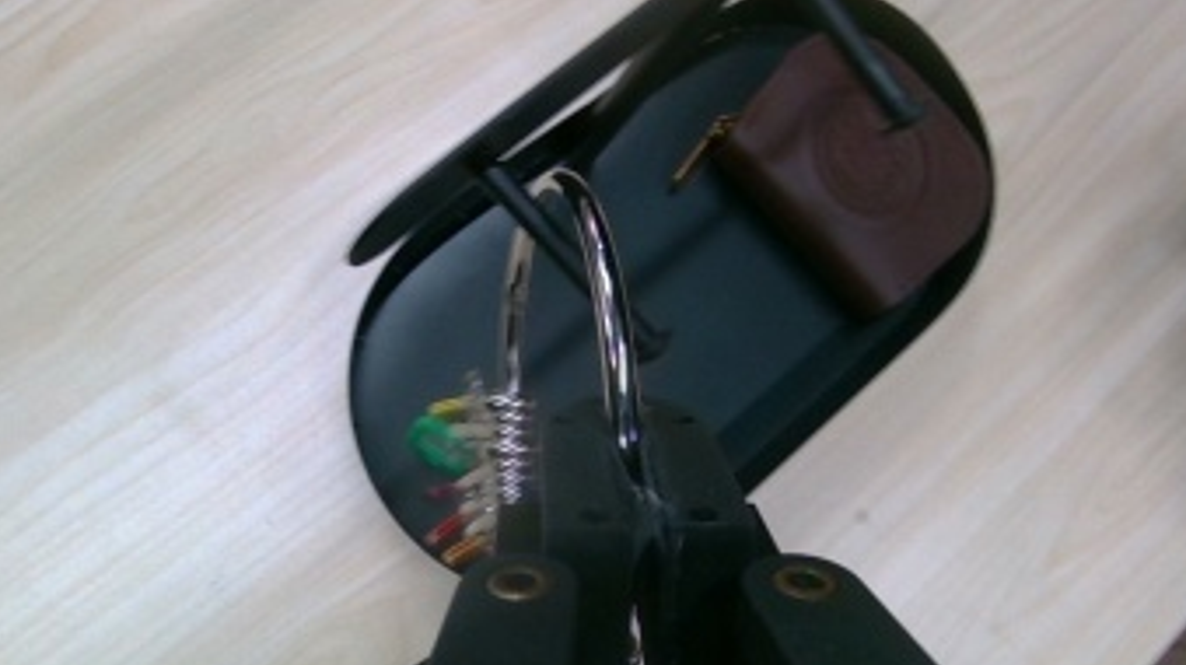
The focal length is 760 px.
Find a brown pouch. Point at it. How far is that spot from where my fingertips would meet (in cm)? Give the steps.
Where the fingertips would meet: pixel (614, 456), depth: about 11.2 cm
Brown pouch: pixel (872, 194), depth: about 30.5 cm
Ahead = object depth - fingertip depth = 30.5 - 11.2 = 19.3 cm
Right of the fingertips: about 12.3 cm
Down from the fingertips: about -9.5 cm
Total distance = sqrt(ahead^2 + right^2 + down^2) = sqrt(19.3^2 + 12.3^2 + (-9.5)^2) = 24.8 cm
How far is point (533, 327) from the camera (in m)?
0.300
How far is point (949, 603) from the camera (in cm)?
33.0
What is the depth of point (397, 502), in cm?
28.4
